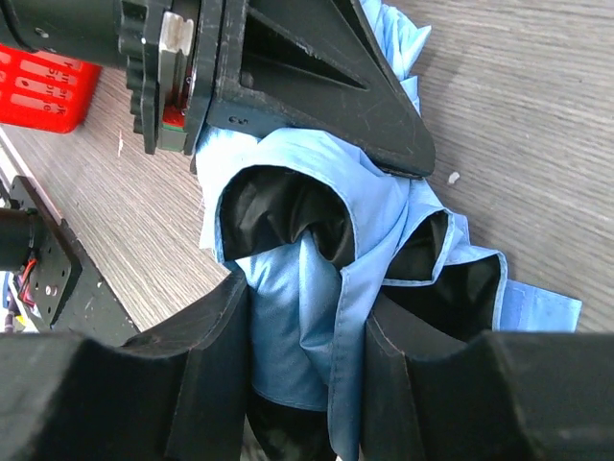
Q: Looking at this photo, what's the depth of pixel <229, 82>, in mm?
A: Pixel <229, 82> sits about 88 mm away.
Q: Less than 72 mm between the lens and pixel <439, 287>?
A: no
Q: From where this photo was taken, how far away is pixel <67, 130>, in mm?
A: Somewhere near 352 mm.
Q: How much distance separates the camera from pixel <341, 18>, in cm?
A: It's roughly 11.8 cm from the lens.
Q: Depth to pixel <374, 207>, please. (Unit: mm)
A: 105 mm from the camera.
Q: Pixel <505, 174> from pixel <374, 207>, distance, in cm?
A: Roughly 7.1 cm in a straight line.
